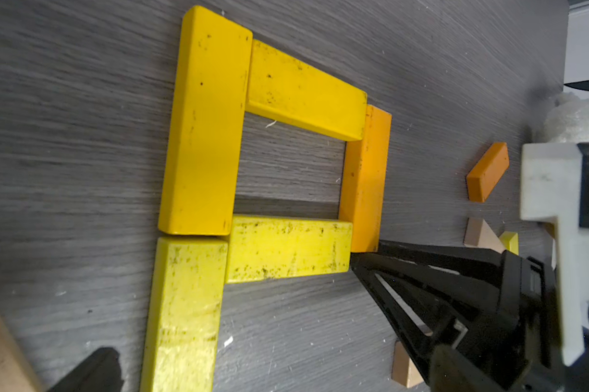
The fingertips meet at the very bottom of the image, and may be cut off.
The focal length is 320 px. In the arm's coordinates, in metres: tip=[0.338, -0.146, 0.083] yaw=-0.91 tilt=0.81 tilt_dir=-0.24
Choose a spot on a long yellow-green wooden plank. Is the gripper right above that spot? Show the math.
Long yellow-green wooden plank: pixel (183, 323)
Going straight down, the gripper lands at: (187, 312)
Offset right in the image: about -0.002 m
Offset up in the image: about -0.004 m
Image right, in the arm's axes = (cos(yaw), sin(yaw)) = (cos(-0.91), sin(-0.91)) = (0.614, -0.790)
Image up, in the arm's axes = (-sin(yaw), cos(yaw)) = (0.790, 0.614)
Move = offset right * image right + offset up * image up = -0.002 * (0.614, -0.790) + (-0.004) * (0.790, 0.614) = (-0.004, -0.001) m
Target = tip + move = (0.338, -0.146) + (-0.004, -0.001) = (0.334, -0.147) m
Length of the move = sqrt((-0.004)^2 + (-0.001)^2) = 0.004 m
Lined up (within 0.02 m)? 0.004 < 0.02, so yes
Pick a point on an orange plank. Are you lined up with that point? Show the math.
Orange plank: pixel (365, 153)
Going straight down, the gripper lands at: (187, 312)
Offset right in the image: about 0.122 m
Offset up in the image: about 0.069 m
Image right, in the arm's axes = (cos(yaw), sin(yaw)) = (cos(-0.91), sin(-0.91)) = (0.614, -0.790)
Image up, in the arm's axes = (-sin(yaw), cos(yaw)) = (0.790, 0.614)
Move = offset right * image right + offset up * image up = 0.122 * (0.614, -0.790) + 0.069 * (0.790, 0.614) = (0.129, -0.054) m
Target = tip + move = (0.338, -0.146) + (0.129, -0.054) = (0.467, -0.200) m
Length of the move = sqrt(0.129^2 + (-0.054)^2) = 0.140 m
Lined up (within 0.02 m)? 0.140 >= 0.02, so no
